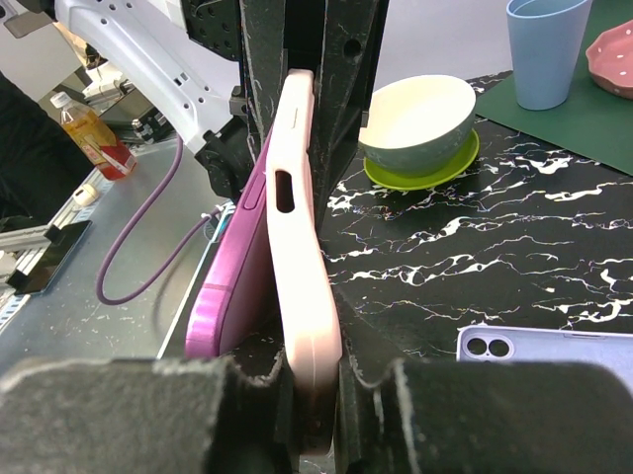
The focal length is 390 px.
- If I'm looking through this camera, how far away is pixel [231, 262]?
- 3.6 inches
- How far off is pixel [363, 278] from whoever took this picture?
- 17.0 inches
- How far is pixel [209, 148] from where the picture was taken?
- 17.3 inches
- Tell me how far it is between pixel [135, 206] and pixel [231, 262].
- 27.7 inches
- distance from camera to pixel [489, 238]?
- 16.2 inches
